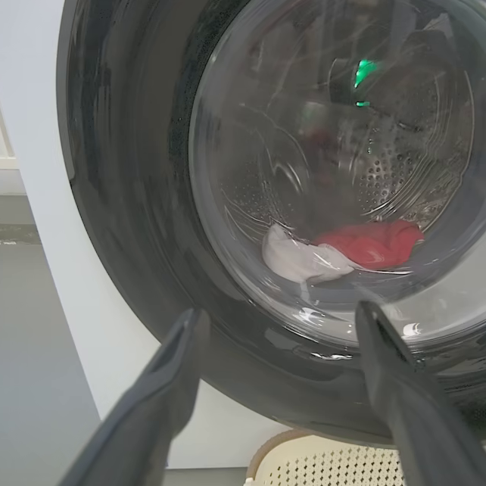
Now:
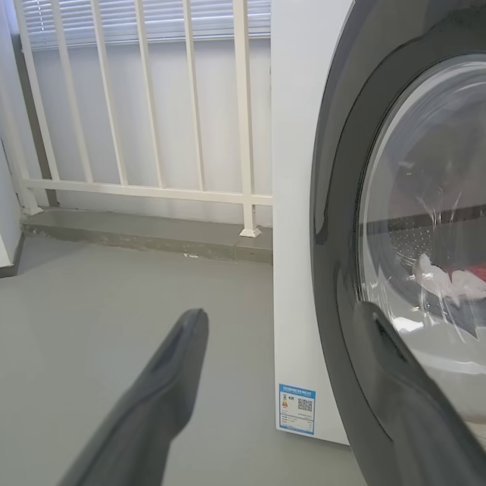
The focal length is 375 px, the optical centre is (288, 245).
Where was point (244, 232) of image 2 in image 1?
hidden
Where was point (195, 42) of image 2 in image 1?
out of view
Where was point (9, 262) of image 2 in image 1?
out of view
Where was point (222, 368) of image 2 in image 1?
[48, 392]
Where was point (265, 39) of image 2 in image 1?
out of view
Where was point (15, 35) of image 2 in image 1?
out of view
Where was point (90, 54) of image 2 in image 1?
out of view
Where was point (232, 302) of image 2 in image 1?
hidden
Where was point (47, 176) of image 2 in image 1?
out of view
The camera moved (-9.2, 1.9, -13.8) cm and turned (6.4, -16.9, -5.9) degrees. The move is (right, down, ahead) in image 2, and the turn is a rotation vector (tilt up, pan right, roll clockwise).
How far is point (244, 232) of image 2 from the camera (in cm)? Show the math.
Match in image 1: hidden, so can't triangulate
Depth by eye ≈ 132.2 cm
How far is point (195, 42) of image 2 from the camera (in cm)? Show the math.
Match in image 1: out of view, so can't triangulate
Depth by eye ≈ 105.2 cm
